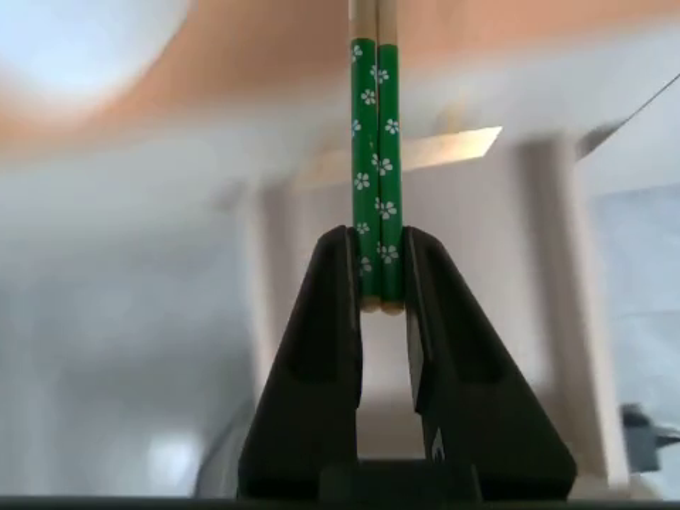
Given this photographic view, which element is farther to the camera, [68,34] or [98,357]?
[98,357]

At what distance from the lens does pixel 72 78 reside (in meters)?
0.23

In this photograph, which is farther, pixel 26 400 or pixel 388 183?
pixel 26 400

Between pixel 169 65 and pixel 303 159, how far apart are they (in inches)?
5.79

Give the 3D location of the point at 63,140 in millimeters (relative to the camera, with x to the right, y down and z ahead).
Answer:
(-150, -62, 250)

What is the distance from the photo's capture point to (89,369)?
1117 millimetres

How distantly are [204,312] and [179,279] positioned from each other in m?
0.10

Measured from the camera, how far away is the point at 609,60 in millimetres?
263

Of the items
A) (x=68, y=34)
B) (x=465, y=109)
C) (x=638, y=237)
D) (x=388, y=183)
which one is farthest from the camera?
(x=638, y=237)

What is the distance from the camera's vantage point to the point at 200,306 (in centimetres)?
105.4

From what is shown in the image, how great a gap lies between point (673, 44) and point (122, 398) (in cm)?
119.0

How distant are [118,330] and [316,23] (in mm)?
1058

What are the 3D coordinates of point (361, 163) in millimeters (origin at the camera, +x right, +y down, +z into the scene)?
(6, -26, 132)

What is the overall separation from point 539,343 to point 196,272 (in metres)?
0.75

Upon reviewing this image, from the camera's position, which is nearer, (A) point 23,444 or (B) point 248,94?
(B) point 248,94

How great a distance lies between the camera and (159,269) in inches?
42.28

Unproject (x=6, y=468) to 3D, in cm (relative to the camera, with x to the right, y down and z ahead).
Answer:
(-79.8, 51.1, 110.6)

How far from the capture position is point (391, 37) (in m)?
0.14

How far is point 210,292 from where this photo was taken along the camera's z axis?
1.05m

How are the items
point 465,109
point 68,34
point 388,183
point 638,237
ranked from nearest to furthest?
point 388,183 < point 68,34 < point 465,109 < point 638,237

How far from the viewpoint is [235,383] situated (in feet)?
3.40

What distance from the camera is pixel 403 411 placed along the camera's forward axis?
24.57 inches

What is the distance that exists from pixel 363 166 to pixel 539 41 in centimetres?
13.1
